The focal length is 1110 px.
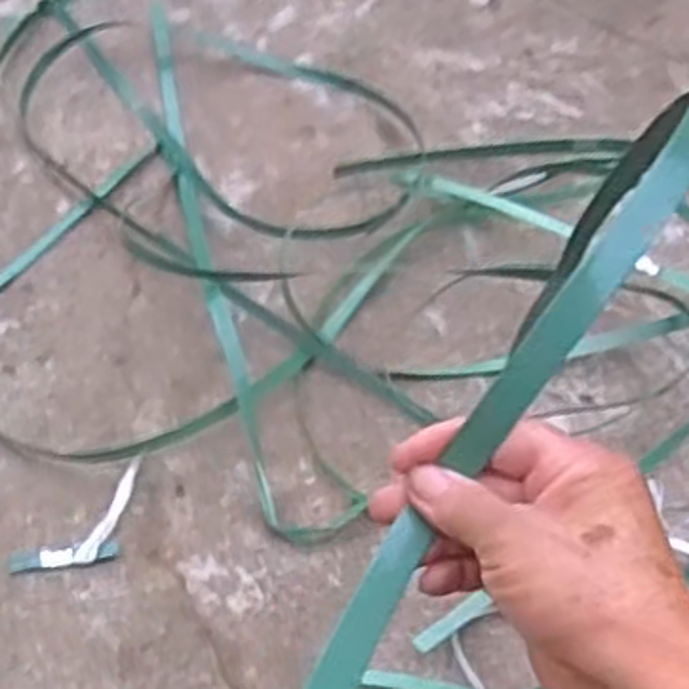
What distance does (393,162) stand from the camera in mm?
1273

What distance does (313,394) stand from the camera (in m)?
1.055

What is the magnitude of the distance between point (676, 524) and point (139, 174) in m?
0.677

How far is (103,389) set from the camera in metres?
1.065

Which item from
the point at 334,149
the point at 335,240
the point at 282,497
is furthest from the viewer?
the point at 334,149

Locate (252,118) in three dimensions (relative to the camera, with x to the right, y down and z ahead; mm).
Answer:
(-111, -260, 1327)

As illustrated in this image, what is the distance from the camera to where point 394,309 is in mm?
1128

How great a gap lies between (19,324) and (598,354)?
57.4 centimetres

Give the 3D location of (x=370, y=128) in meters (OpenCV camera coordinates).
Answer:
(0.024, -0.243, 1.317)

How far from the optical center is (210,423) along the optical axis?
1.041 metres

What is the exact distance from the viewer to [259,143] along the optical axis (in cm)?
130.2

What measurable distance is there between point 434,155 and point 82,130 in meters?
0.404

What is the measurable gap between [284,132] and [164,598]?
2.017 ft

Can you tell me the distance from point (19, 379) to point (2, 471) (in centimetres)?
11.3

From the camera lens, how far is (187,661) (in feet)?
2.871

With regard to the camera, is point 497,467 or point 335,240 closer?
point 497,467

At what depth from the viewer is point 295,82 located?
1.368 meters

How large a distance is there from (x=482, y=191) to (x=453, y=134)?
4.64 inches

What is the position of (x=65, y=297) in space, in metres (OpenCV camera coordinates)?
(-0.290, -0.049, 1.138)

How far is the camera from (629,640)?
353 mm

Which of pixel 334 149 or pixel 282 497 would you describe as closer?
pixel 282 497

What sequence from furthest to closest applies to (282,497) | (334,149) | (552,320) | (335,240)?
(334,149) → (335,240) → (282,497) → (552,320)
